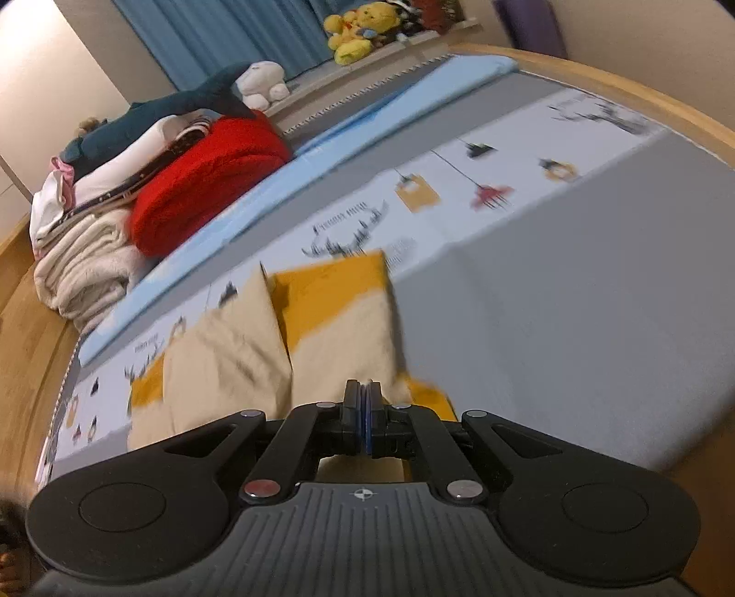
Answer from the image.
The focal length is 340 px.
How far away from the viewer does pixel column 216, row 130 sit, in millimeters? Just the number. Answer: 941
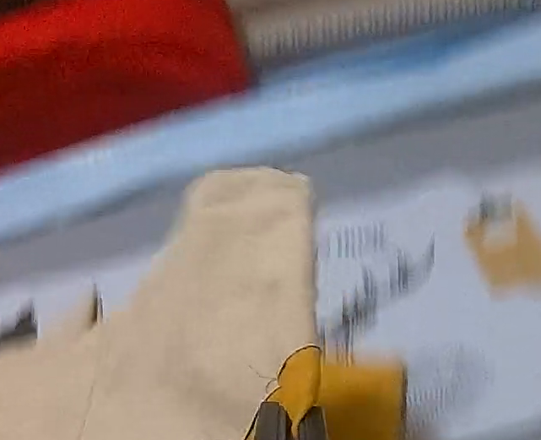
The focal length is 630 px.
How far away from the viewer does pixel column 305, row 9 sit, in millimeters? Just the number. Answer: 1322
